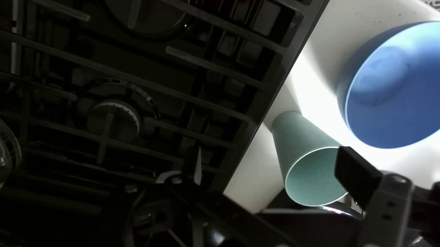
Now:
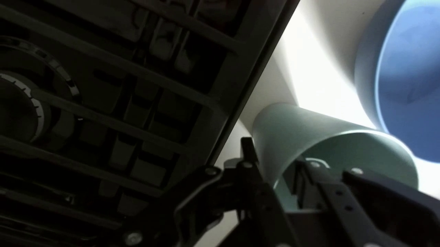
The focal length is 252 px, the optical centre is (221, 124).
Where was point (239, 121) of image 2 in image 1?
[262, 125]
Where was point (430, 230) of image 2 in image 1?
on the gripper
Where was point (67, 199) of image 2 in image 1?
[152, 173]
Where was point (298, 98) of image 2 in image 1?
[301, 107]
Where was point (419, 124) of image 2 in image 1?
[379, 122]
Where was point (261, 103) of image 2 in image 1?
[278, 111]
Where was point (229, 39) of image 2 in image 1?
[259, 83]
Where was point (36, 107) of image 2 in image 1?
[136, 121]
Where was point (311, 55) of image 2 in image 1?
[309, 81]
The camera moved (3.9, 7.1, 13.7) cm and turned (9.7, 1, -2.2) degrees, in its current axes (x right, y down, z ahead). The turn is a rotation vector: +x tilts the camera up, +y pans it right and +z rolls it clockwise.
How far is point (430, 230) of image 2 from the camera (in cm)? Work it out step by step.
Match in image 1: it moves with the camera, so can't triangulate
Depth by eye ≈ 9.2 cm
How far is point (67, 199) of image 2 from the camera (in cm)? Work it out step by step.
Match in image 1: (152, 173)
Lens distortion: small
Corrected for the turn = (152, 173) rotated by (-9.7, -1, 2.2) degrees = (141, 217)
Shift in x = 141 - 67 = 74 px
Pixels from centre = 141 - 221 = -80 px
Depth = (focal length * move right - pixels from centre * move ahead) / shift = (252 * 3.9 - (-80) * 13.7) / 74 = (982.8 - (-1096)) / 74 = 2078.8 / 74 = 28.1 cm
